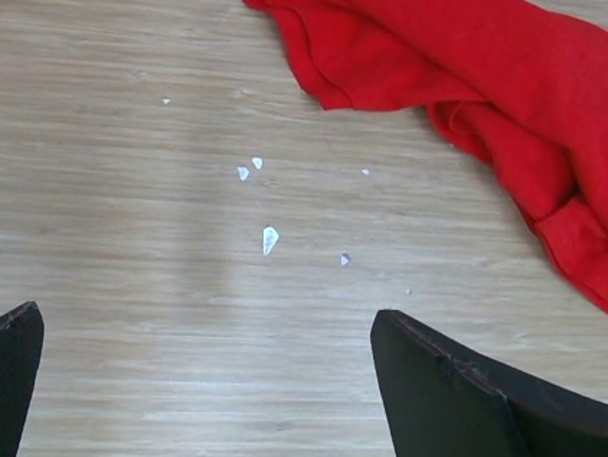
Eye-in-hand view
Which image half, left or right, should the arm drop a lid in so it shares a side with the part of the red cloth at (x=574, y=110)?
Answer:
Right
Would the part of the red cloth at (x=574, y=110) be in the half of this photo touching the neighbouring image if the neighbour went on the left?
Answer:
No
